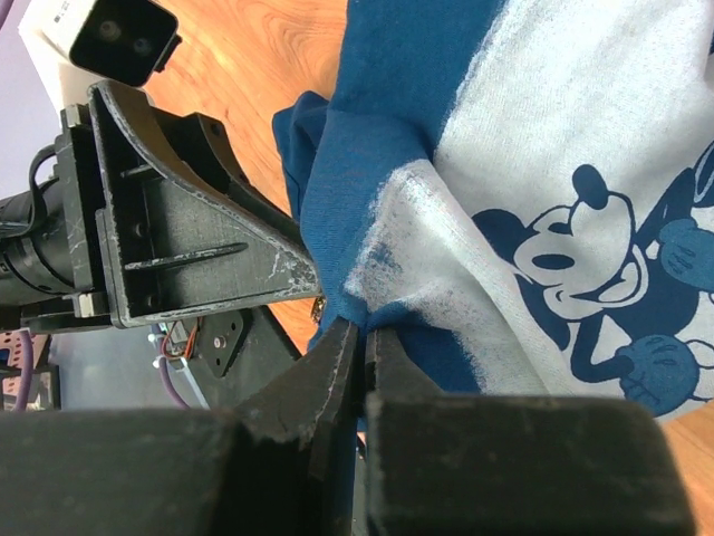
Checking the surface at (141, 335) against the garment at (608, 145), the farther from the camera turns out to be the surface at (141, 335).
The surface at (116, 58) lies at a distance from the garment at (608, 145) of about 216 millimeters.
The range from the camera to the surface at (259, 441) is 44 millimeters.
